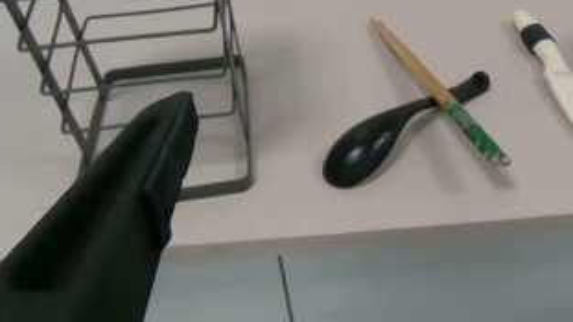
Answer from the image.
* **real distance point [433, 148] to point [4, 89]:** 0.361 metres
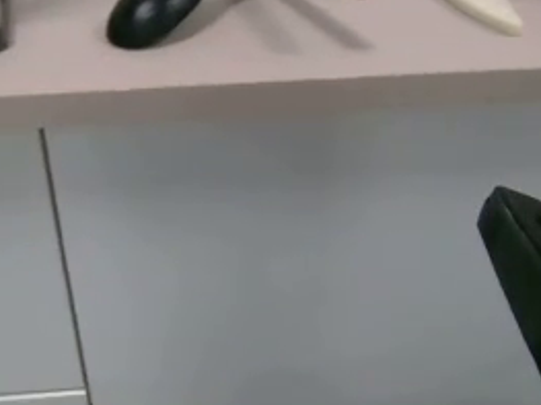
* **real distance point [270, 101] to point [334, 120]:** 0.040 metres
